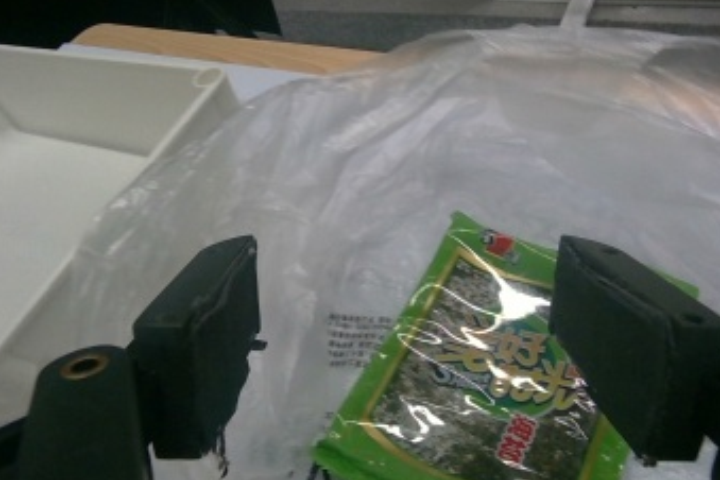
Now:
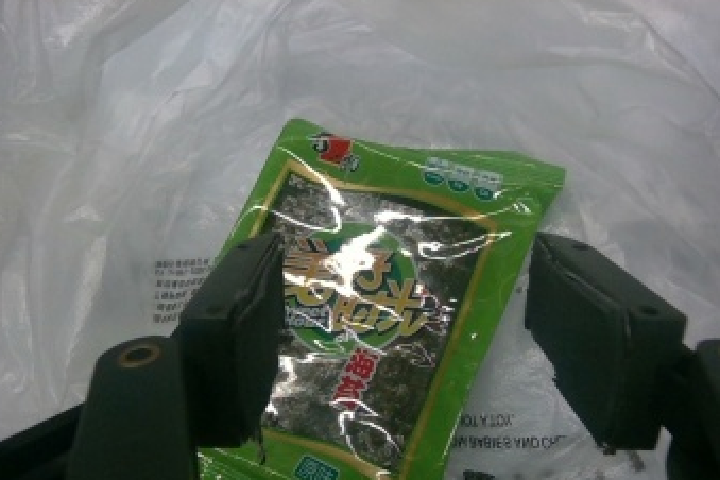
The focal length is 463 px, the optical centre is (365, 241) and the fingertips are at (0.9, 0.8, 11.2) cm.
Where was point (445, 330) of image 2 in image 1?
[594, 409]
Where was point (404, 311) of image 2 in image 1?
[558, 388]
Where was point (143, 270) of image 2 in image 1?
[323, 321]
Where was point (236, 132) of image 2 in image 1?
[398, 213]
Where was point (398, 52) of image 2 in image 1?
[542, 165]
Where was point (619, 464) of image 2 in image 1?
out of view
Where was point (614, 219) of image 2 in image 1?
out of view
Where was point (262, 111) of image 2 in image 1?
[420, 198]
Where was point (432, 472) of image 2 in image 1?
out of view
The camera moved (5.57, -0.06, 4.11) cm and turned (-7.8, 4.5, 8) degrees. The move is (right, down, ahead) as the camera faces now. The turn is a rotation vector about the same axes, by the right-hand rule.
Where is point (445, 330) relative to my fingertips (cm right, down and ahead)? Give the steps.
Match in image 1: (594, 409)
Lens distortion: small
Corrected for the turn = (594, 409) rotated by (7.8, -4.5, -8) degrees = (559, 308)
Parallax in x = 559 - 445 = 114 px
Pixels from centre = 559 - 365 = 194 px
Depth = (focal length * move right - pixels from centre * move ahead) / parallax = (463 * 5.57 - 194 * 4.11) / 114 = (2578.91 - 797.34) / 114 = 1781.57 / 114 = 15.6 cm
Right of the camera = (x - centre x) * depth / focal length = (445 - 365) * 15.6 / 463 = 2.7 cm
Down from the camera = (y - centre y) * depth / focal length = (330 - 241) * 15.6 / 463 = 3.0 cm
Offset = (right, down, depth) - fingertips = (2.7, 3.0, 15.6) - (0.9, 0.8, 11.2) = (1.8, 2.2, 4.4) cm
If I closed now, would that point be between the fingertips? no
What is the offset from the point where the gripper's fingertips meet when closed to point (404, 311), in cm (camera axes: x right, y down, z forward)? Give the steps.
Match in image 1: (558, 388)
Lens distortion: small
Corrected for the turn = (558, 388) rotated by (7.8, -4.5, -8) degrees = (525, 294)
Parallax in x = 525 - 404 = 121 px
Pixels from centre = 525 - 365 = 160 px
Depth = (focal length * move right - pixels from centre * move ahead) / parallax = (463 * 5.57 - 160 * 4.11) / 121 = (2578.91 - 657.6) / 121 = 1921.31 / 121 = 15.9 cm
Right of the camera = (x - centre x) * depth / focal length = (404 - 365) * 15.9 / 463 = 1.3 cm
Down from the camera = (y - centre y) * depth / focal length = (311 - 241) * 15.9 / 463 = 2.4 cm
Offset = (right, down, depth) - fingertips = (1.3, 2.4, 15.9) - (0.9, 0.8, 11.2) = (0.4, 1.6, 4.7) cm
If I closed now, would that point be between the fingertips? no
